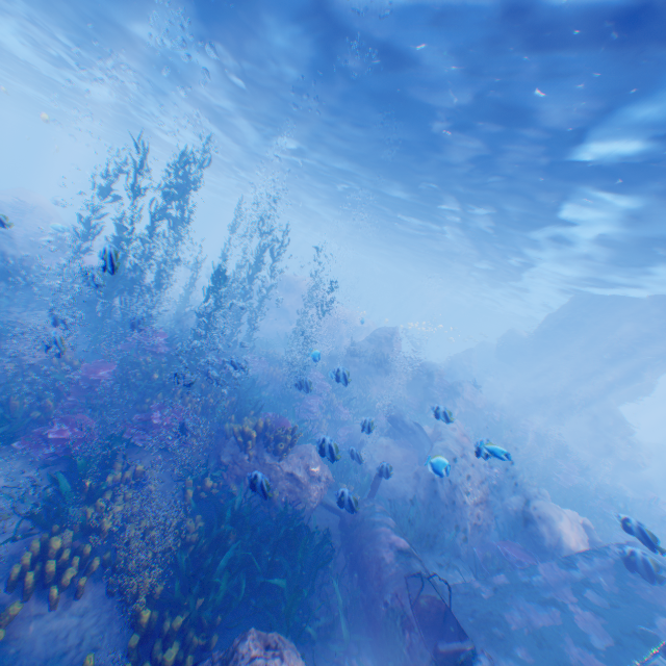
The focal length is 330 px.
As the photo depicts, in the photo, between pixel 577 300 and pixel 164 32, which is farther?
pixel 577 300

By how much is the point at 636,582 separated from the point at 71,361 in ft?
49.7

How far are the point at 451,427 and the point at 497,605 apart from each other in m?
7.72

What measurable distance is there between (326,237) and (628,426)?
143ft

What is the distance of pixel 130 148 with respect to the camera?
4238cm

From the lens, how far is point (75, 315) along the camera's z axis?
13.7 meters

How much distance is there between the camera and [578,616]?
6625 mm

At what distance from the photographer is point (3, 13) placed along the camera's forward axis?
1748 centimetres

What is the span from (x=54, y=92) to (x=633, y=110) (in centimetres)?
4149

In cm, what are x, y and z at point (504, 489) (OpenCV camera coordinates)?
(755, 691, 1469)

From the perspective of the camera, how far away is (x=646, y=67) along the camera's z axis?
24.3 ft

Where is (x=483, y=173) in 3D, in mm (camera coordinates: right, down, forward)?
(6643, -7057, 14711)

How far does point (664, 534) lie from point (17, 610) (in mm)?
25347

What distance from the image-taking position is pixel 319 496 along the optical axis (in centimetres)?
894

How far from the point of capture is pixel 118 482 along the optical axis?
258 inches

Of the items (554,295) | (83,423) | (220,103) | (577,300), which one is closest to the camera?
(83,423)

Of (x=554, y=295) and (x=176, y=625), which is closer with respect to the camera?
(x=176, y=625)

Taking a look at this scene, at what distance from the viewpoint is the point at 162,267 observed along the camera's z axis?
12.5m

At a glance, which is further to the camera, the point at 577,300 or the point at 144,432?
the point at 577,300

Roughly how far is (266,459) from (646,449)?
29.4 metres

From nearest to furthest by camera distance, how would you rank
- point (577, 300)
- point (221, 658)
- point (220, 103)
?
point (221, 658) → point (220, 103) → point (577, 300)

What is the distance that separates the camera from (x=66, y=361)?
31.7 feet

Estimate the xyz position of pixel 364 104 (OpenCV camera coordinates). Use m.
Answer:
(1.24, -8.94, 13.04)
